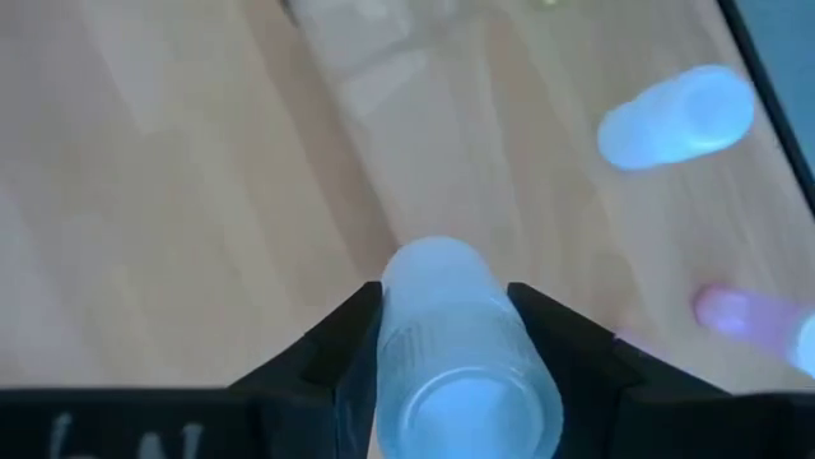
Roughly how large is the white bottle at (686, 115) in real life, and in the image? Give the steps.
Real size ~ 6.5 cm
Edge pixels: (599, 145), (751, 94)
Apparent size = sqrt((751 - 599)**2 + (145 - 94)**2) = 160 px
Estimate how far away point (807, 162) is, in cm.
21.2
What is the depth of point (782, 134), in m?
0.205
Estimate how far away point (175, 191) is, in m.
0.263
